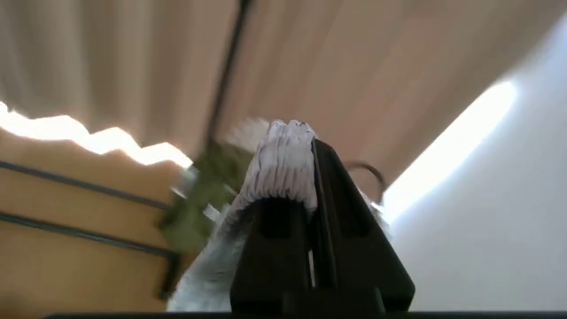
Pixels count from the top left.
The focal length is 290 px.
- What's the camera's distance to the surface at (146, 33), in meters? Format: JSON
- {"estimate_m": 0.786}
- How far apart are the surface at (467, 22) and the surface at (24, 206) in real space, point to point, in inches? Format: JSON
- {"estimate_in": 51.8}
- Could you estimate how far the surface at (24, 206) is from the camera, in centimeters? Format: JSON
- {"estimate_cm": 75.5}
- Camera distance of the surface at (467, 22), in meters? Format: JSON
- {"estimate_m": 0.805}
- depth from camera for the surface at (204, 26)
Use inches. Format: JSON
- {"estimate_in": 30.8}
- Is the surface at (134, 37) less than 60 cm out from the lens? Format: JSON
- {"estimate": false}
